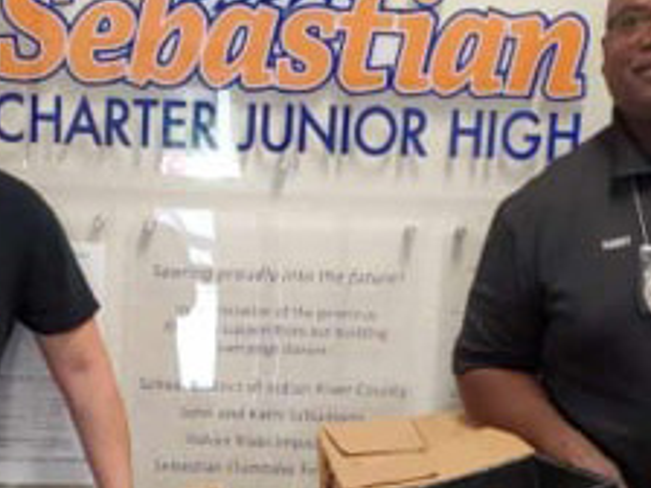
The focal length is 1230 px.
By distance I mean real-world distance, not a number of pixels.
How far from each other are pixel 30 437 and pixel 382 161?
87 centimetres

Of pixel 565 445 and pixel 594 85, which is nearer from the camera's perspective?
pixel 565 445

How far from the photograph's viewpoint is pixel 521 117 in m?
2.46

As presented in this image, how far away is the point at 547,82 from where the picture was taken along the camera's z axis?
2.46 m

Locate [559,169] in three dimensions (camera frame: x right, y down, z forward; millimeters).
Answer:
(410, -130, 2261)

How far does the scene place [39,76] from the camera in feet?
7.58

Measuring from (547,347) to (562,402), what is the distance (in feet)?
0.32

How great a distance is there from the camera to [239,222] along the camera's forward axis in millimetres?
2398

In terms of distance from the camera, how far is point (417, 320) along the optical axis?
8.07ft

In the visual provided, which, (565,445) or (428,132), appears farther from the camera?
(428,132)

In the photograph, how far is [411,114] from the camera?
2438 mm

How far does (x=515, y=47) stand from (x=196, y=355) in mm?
856

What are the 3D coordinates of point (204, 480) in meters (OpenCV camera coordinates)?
(-0.24, 0.47, 2.41)

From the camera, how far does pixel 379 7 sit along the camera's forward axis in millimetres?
2409

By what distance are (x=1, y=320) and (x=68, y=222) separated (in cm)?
32

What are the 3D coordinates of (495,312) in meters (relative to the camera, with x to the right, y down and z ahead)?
(0.30, 0.12, 2.22)

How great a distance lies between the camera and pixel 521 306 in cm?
219

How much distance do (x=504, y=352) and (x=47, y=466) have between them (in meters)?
0.90

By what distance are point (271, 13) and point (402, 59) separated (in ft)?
0.88

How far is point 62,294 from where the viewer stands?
2.18 m
